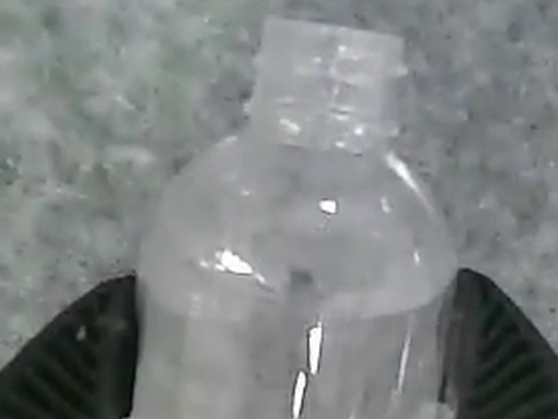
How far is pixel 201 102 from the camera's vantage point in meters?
0.136

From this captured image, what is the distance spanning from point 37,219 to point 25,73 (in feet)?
0.073

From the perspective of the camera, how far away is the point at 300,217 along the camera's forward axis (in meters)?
0.132

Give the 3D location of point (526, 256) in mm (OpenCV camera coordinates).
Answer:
(40, 8, 147)

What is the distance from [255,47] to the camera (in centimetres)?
13.3

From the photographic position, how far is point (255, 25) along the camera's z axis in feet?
0.434

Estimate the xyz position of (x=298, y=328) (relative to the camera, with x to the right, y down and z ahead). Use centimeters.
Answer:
(0.3, 1.8, 13.6)

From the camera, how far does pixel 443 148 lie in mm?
140

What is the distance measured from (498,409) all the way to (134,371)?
0.049 m

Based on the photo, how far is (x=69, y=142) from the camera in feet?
0.447

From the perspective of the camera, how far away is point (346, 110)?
13.1 centimetres

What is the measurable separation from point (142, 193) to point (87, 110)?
0.049ft

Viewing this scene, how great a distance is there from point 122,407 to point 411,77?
0.063 m

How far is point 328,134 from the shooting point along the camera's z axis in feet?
0.426

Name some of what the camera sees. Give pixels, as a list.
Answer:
- clear plastic bottle [284,345]
